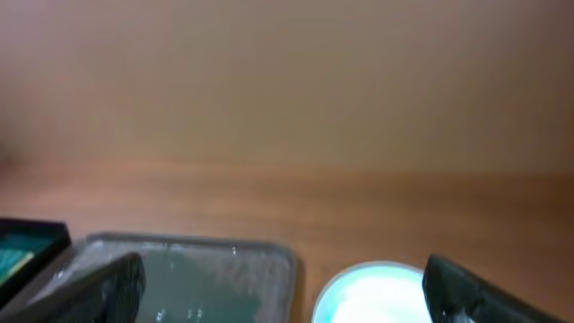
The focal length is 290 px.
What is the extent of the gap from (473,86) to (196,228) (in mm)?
576

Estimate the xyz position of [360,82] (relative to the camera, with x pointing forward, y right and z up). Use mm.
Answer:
(570, 148, 152)

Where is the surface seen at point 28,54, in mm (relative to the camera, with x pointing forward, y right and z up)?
(670, -595, 246)

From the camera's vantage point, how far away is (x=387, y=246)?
464mm

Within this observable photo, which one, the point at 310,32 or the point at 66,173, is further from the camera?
the point at 66,173

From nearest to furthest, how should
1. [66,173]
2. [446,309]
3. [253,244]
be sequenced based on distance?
1. [446,309]
2. [253,244]
3. [66,173]

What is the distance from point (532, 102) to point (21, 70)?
110.7cm

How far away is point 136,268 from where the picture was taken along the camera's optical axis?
9.1 centimetres

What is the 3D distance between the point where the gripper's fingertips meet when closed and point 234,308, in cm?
34.5

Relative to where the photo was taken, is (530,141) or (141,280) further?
(530,141)

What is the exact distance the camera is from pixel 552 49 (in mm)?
486

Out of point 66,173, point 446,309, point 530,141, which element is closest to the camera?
point 446,309

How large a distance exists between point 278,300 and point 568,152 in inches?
24.55

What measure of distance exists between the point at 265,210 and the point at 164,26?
41.9 centimetres

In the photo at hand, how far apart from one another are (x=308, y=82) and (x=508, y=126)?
15.80 inches

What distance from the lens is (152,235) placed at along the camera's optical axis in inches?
20.11

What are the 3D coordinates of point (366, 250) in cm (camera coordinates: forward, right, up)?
(45.9, 12.9, -14.3)

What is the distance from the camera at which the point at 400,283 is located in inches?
15.26

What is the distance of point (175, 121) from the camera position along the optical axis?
69.0 centimetres

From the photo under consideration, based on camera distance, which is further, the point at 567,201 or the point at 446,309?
the point at 567,201

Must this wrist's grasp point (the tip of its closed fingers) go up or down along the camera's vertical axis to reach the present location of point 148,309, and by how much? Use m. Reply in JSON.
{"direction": "down", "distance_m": 0.171}

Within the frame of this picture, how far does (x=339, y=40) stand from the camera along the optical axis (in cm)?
53.7

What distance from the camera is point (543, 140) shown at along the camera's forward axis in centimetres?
56.2

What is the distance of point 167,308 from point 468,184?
0.583m

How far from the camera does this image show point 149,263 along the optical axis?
0.470m

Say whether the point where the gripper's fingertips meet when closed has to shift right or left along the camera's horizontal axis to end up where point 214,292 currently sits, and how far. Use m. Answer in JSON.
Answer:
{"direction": "left", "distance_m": 0.099}

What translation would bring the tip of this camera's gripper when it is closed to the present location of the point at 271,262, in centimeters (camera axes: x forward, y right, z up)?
(35.6, -2.0, -12.4)
